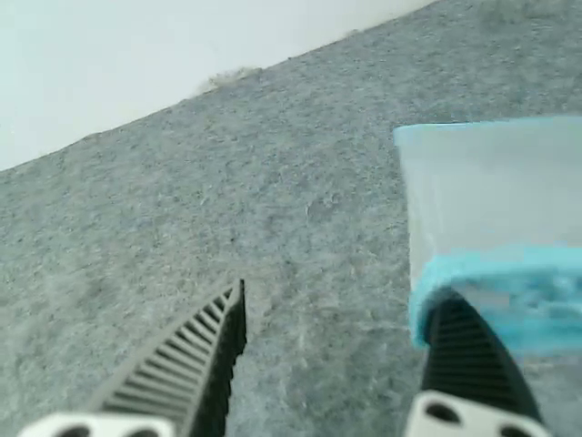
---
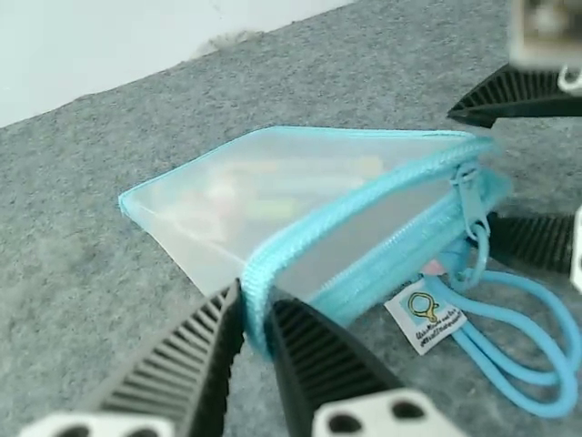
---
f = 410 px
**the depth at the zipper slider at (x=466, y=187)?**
0.144 m.

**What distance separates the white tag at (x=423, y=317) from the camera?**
0.194 m.

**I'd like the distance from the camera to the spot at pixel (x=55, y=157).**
0.347 m.

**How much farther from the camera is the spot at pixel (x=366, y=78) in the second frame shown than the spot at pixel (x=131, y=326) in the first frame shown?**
0.081 m.

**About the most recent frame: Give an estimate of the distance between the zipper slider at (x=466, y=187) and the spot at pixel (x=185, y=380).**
0.111 m.

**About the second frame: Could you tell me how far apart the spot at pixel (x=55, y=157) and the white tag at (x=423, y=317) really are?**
0.318 m.

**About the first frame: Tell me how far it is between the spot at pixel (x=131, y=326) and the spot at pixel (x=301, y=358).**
0.108 m.

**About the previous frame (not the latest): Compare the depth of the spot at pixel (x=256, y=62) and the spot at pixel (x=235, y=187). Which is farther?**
The spot at pixel (x=256, y=62).

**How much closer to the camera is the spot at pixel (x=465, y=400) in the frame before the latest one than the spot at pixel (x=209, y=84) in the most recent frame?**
0.300 m.

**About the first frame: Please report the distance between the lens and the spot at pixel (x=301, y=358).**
0.209 m.

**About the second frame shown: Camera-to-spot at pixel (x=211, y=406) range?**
0.085 m.

